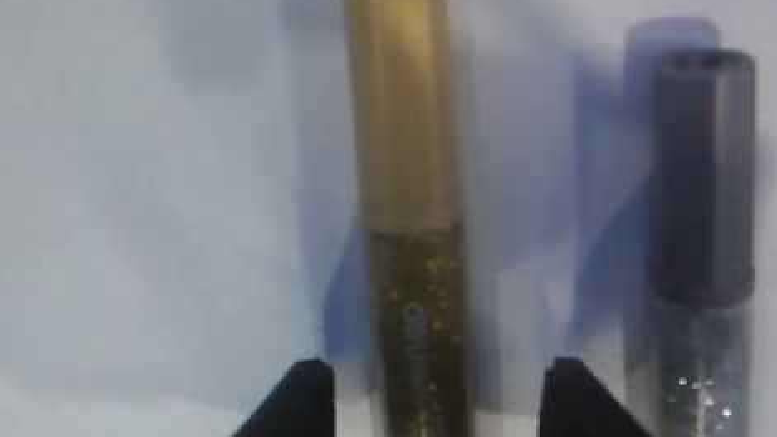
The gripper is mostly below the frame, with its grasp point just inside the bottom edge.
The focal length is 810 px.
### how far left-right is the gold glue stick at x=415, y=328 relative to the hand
Left 0.003 m.

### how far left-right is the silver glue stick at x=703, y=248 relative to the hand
Right 0.034 m.

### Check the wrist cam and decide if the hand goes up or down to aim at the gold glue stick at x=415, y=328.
Up.

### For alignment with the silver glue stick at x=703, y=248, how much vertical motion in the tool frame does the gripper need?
Up 0.029 m.

